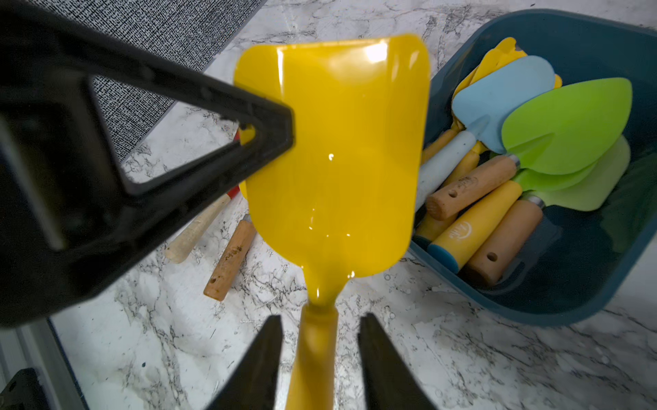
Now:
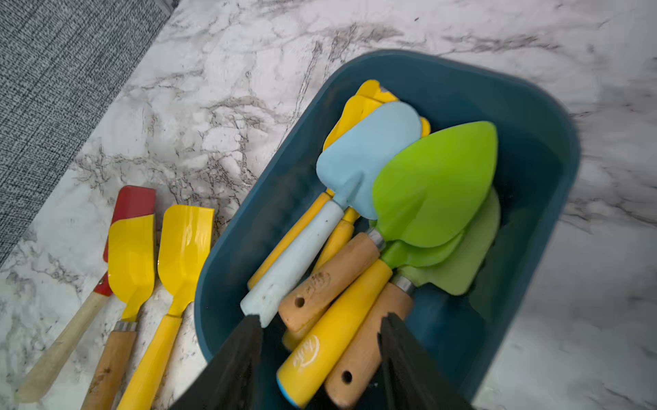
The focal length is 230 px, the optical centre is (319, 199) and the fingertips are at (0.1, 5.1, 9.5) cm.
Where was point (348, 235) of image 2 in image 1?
[476, 163]
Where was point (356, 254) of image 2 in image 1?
[498, 168]
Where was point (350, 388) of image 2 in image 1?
[496, 265]
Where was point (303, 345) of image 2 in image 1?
[455, 227]
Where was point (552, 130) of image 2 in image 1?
out of view
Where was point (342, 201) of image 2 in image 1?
[475, 133]
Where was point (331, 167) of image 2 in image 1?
[463, 107]
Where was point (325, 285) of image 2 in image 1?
[474, 185]
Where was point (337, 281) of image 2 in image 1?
[483, 184]
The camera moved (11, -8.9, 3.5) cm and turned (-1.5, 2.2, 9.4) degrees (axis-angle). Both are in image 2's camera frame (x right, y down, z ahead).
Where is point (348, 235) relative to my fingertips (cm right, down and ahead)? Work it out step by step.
Match in image 1: (476, 163)
Lens distortion: small
With the camera's turn undone = (476, 163) rotated by (1.5, -2.2, -9.4) degrees = (456, 134)
Disparity in x = 456 - 348 = 108 px
Pixels from centre = 456 - 319 = 137 px
Depth = (focal length × move right - pixels from centre × move ahead) / disparity = (230 × 11 - 137 × 3.5) / 108 = (2530 - 479.5) / 108 = 2050.5 / 108 = 19.0 cm
Right of the camera ≈ 2.4 cm
Down from the camera ≈ 2.8 cm
Offset = (right, down, depth) - fingertips = (2.4, 2.8, 19.0) - (0.1, 5.1, 9.5) = (2.3, -2.3, 9.5) cm
Between the fingers? no
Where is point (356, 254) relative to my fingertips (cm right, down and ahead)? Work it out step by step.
Match in image 1: (498, 168)
Lens distortion: small
With the camera's turn undone = (498, 168) rotated by (1.5, -2.2, -9.4) degrees = (477, 135)
Disparity in x = 477 - 356 = 121 px
Pixels from centre = 477 - 319 = 158 px
Depth = (focal length × move right - pixels from centre × move ahead) / disparity = (230 × 11 - 158 × 3.5) / 121 = (2530 - 553) / 121 = 1977 / 121 = 16.3 cm
Right of the camera ≈ 2.6 cm
Down from the camera ≈ 3.7 cm
Offset = (right, down, depth) - fingertips = (2.6, 3.7, 16.3) - (0.1, 5.1, 9.5) = (2.5, -1.4, 6.8) cm
Between the fingers? no
